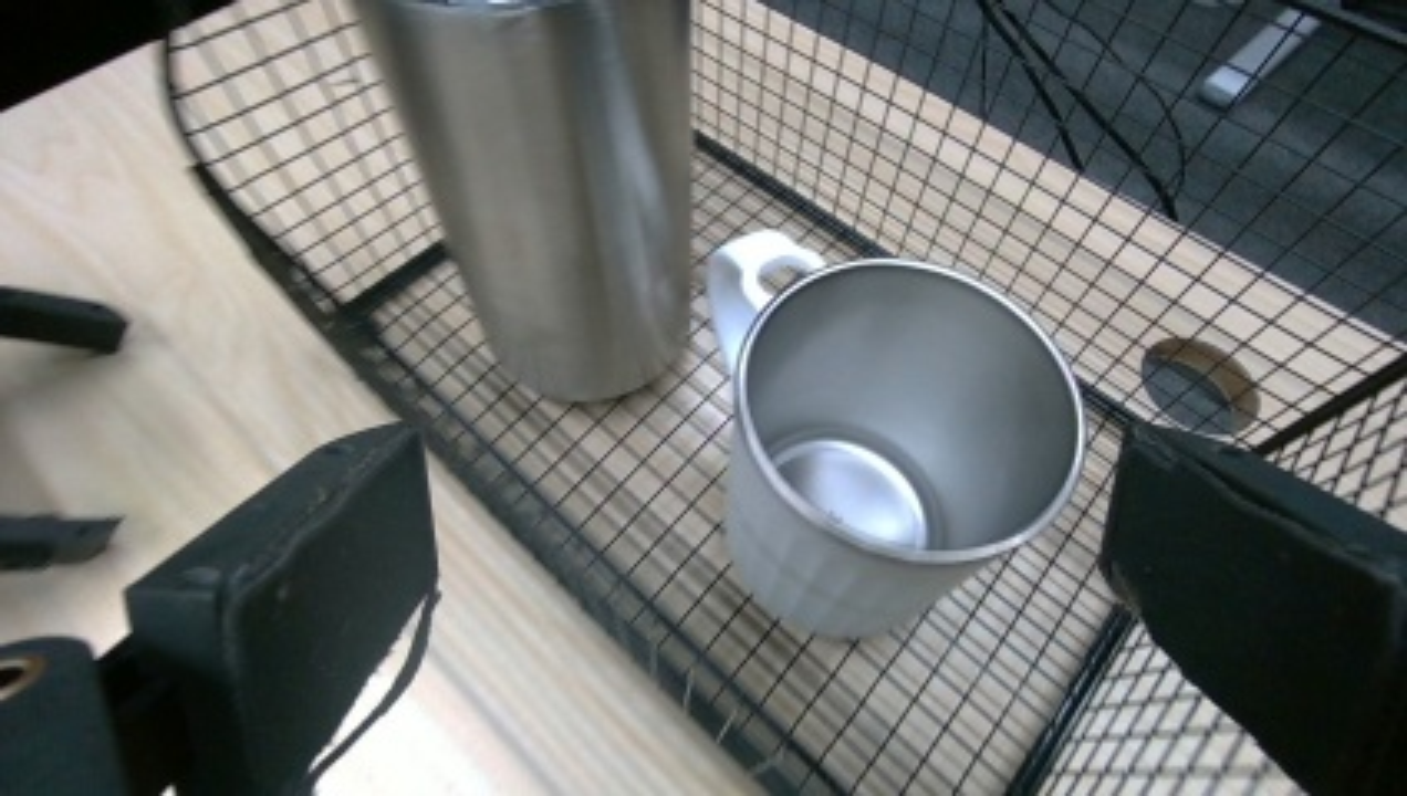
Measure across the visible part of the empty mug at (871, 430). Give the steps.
Actual span ≈ 8.9 cm
Edges: (732, 441), (1082, 415)
Apparent span = sqrt((1082 - 732)^2 + (441 - 415)^2) = 351 px
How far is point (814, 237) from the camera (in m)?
0.353
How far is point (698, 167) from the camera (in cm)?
37.5
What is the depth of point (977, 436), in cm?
22.4
